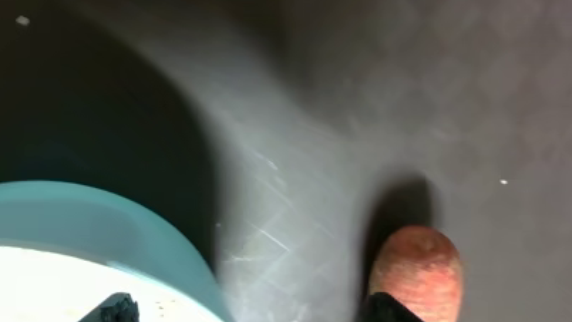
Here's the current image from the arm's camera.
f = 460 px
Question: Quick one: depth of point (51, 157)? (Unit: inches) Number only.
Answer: 4.7

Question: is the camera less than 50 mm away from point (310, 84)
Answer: no

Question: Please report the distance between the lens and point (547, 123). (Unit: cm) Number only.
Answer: 14.7

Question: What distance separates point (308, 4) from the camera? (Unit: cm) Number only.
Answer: 11.8

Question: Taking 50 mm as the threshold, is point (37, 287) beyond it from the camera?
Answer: yes

